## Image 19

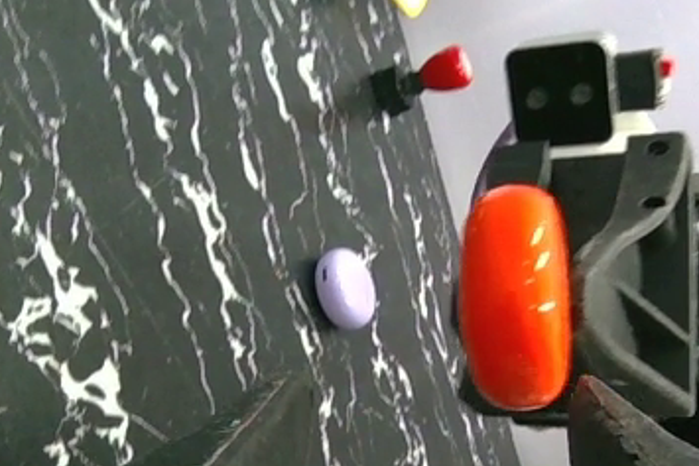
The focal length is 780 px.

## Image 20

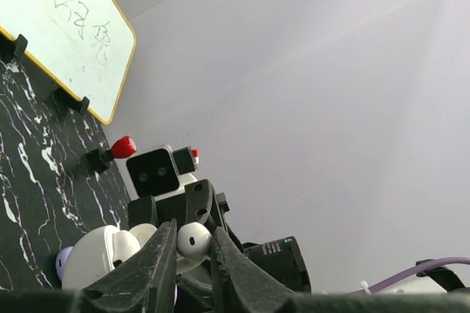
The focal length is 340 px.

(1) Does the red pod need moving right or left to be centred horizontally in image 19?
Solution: left
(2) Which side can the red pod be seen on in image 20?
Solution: left
